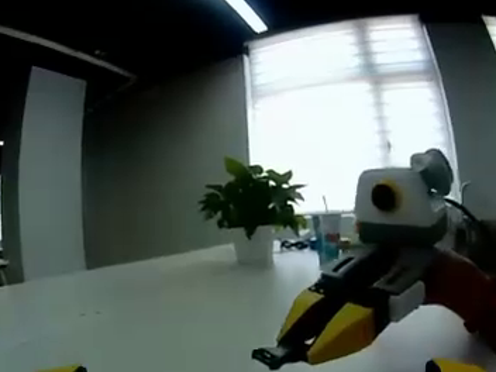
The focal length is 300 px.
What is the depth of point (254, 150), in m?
2.538
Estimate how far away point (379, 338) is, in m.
0.316
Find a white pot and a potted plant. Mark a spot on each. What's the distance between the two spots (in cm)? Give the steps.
White pot: pixel (252, 252), depth ≈ 97.0 cm
Potted plant: pixel (255, 200), depth ≈ 95.5 cm
Difference across the image ≈ 16.7 cm
Depth difference = 97.0 − 95.5 = 1.5 cm
Distance = √(difference across the image² + depth difference²) = √(16.7² + 1.5²) = 16.8 cm
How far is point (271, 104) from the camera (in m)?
2.488
